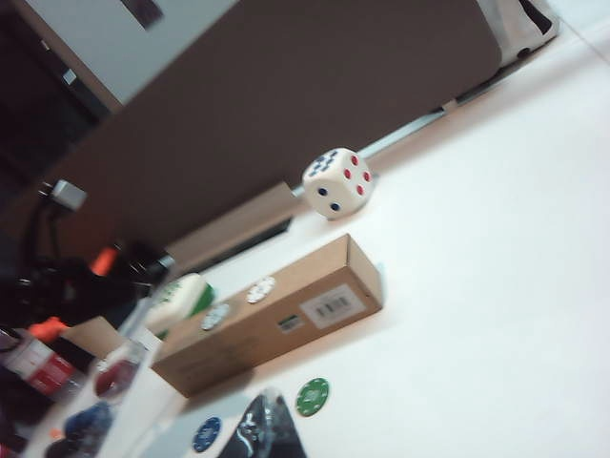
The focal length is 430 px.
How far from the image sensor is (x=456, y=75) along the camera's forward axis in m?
0.698

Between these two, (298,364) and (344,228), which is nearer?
(298,364)

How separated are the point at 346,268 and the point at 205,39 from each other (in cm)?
50.8

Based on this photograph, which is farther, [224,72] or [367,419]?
[224,72]

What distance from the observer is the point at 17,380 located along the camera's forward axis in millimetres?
826

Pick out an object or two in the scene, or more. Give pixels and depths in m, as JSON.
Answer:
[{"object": "large die", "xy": [335, 184], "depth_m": 0.644}]

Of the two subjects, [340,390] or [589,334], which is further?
[340,390]

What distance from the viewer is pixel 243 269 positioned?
77.6 centimetres

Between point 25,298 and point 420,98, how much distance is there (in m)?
0.623

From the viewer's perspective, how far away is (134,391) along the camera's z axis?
669mm

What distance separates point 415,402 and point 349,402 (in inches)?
2.62

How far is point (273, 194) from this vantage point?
855 mm

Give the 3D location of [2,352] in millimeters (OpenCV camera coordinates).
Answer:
(-519, 210, 730)

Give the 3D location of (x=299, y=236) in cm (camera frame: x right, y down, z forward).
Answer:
(-1.8, 1.4, 73.3)

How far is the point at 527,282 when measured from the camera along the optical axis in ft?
1.205

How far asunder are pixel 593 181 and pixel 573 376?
208mm

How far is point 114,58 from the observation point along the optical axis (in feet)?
7.047

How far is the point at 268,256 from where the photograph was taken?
75.3 centimetres
